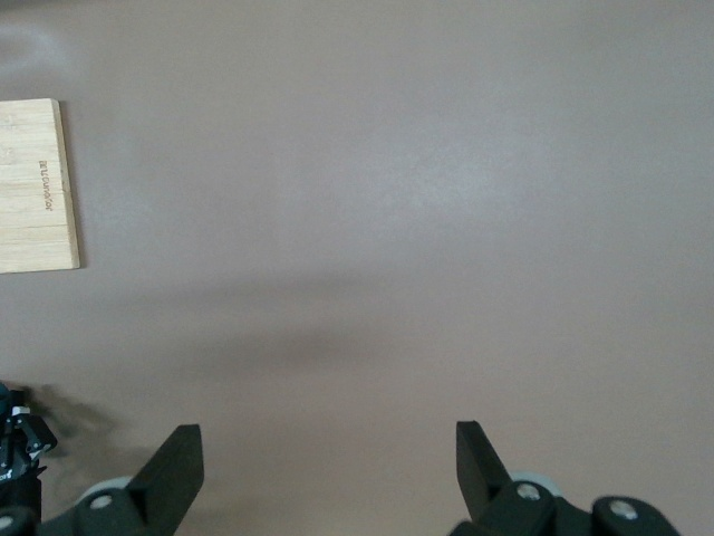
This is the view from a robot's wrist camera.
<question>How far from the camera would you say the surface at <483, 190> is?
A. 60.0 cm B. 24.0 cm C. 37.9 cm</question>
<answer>A.</answer>
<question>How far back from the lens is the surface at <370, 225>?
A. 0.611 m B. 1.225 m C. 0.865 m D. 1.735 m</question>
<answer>A.</answer>
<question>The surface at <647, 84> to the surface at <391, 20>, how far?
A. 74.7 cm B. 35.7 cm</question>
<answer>B.</answer>
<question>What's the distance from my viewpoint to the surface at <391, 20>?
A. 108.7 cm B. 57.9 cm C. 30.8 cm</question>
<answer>B.</answer>
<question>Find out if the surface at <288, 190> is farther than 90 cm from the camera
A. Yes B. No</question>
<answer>B.</answer>
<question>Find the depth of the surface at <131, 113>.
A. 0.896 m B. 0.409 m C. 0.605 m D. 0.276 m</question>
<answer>C.</answer>
